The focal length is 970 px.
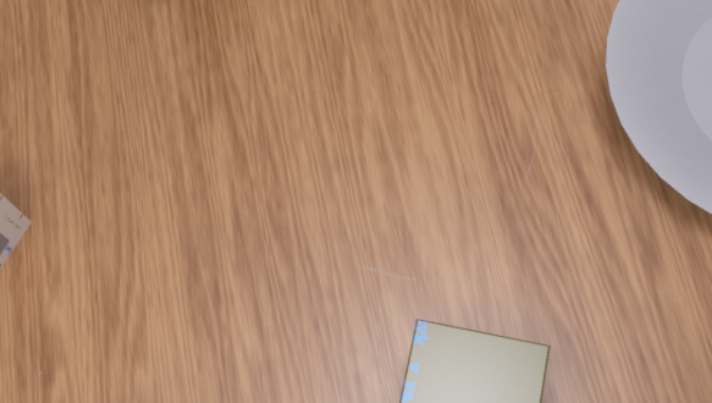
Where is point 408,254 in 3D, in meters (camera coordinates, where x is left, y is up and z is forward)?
(-0.024, -0.025, 0.450)

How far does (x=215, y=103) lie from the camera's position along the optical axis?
488mm

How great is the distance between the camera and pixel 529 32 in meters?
0.490

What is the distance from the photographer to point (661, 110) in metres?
0.456

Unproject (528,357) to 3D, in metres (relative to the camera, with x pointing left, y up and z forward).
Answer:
(-0.065, -0.059, 0.372)

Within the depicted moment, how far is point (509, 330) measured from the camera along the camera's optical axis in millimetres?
434

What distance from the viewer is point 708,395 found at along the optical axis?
0.417m

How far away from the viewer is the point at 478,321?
0.436m

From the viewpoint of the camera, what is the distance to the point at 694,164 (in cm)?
44.3

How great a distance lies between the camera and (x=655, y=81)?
0.463 m

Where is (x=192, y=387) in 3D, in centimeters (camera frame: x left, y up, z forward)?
(7.4, -8.5, 43.4)

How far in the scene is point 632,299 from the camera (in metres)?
0.435
